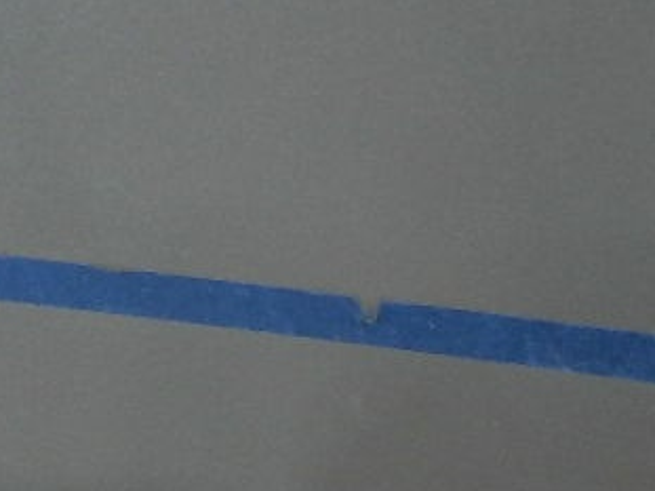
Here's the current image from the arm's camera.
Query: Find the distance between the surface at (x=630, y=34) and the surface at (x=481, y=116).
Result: ~3.4cm
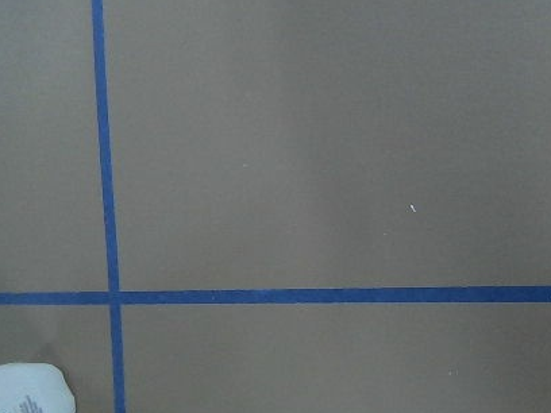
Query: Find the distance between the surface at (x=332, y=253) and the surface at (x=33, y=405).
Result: ~24.2cm
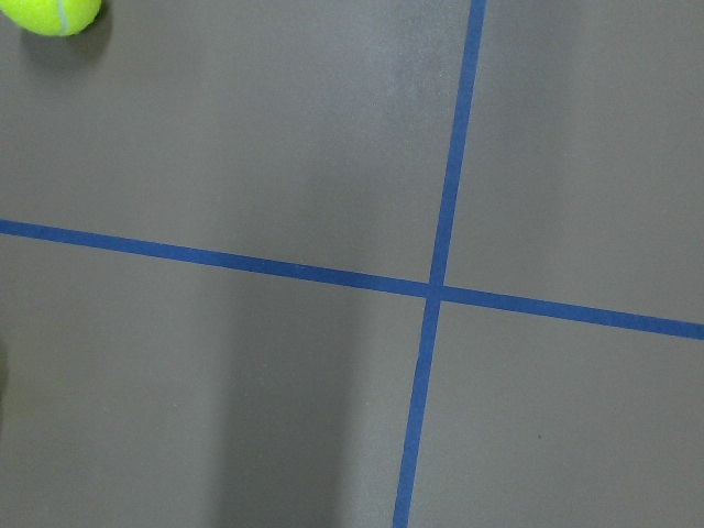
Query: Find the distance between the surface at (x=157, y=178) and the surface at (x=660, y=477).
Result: ~39.8cm
